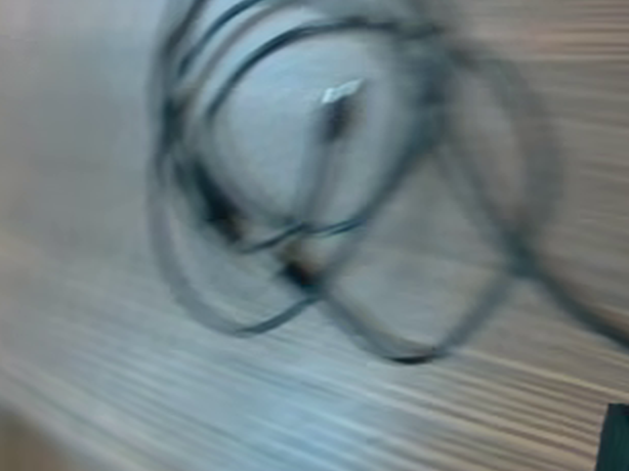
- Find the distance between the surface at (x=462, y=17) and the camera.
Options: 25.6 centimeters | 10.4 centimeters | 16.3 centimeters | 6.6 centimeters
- 25.6 centimeters
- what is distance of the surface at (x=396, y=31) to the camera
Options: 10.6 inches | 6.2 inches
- 10.6 inches
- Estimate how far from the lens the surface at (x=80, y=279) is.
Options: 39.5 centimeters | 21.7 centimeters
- 39.5 centimeters
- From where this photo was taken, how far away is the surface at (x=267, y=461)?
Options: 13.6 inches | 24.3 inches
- 13.6 inches
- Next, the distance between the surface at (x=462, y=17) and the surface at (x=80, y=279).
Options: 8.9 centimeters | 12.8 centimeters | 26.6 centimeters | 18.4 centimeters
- 26.6 centimeters
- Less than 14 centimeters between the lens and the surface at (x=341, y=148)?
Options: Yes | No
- No
